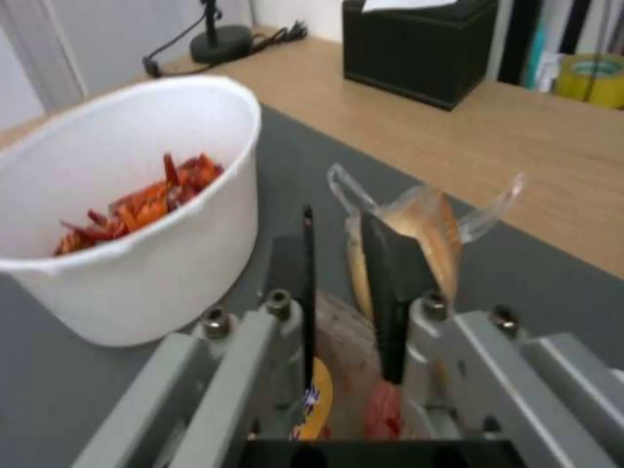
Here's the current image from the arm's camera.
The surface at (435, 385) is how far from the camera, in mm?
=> about 82 mm
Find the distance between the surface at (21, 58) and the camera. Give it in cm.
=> about 72.4 cm
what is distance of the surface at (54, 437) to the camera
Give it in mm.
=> about 218 mm
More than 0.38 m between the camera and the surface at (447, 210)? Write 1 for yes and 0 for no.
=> 0
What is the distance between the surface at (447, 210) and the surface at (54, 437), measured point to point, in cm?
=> about 30.8 cm
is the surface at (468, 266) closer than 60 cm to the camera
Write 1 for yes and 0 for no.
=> 1
